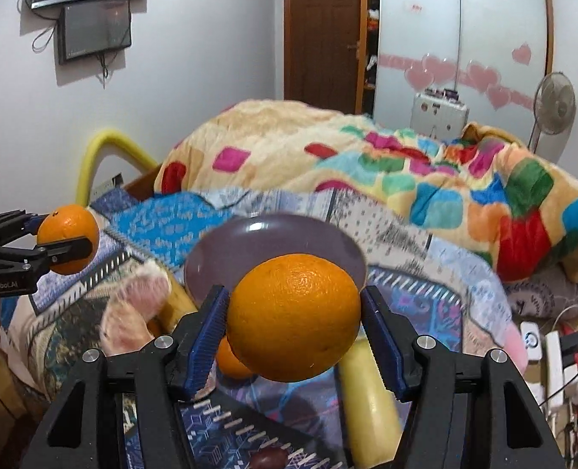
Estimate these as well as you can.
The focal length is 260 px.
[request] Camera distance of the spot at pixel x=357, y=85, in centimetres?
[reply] 172.7
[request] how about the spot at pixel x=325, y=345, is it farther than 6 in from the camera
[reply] No.
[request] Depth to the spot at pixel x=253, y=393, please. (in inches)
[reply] 7.1
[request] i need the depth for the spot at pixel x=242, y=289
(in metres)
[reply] 0.107
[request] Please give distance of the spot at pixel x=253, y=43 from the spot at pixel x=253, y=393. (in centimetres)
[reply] 260.6
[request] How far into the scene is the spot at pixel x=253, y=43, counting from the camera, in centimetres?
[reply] 194.8
